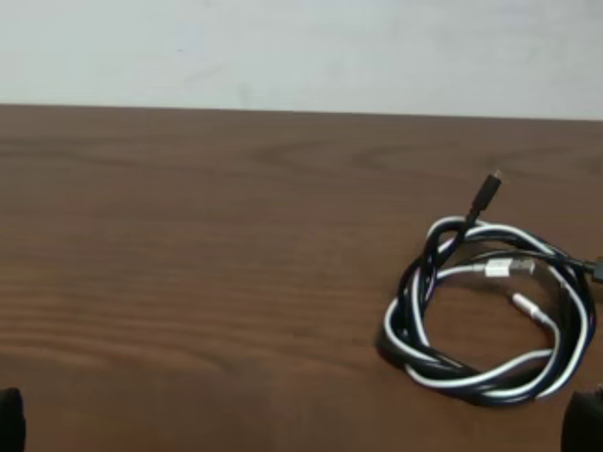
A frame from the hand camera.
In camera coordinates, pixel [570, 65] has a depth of 0.58 meters.
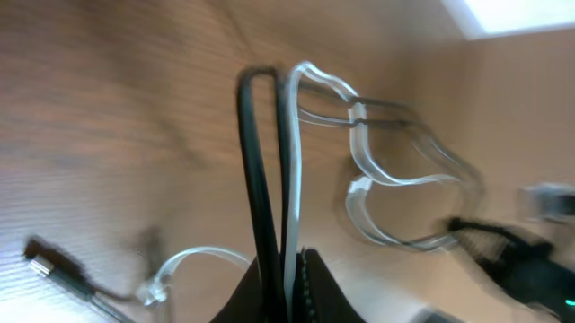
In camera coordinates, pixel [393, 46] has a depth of 0.47 meters.
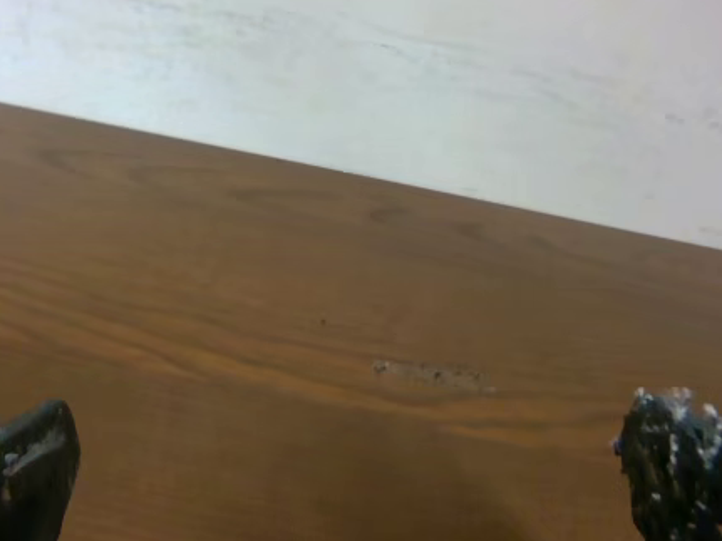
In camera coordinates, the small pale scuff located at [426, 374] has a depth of 0.36 meters.
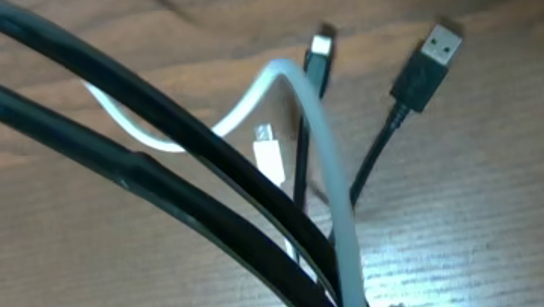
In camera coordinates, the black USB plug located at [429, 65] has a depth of 0.19 meters.
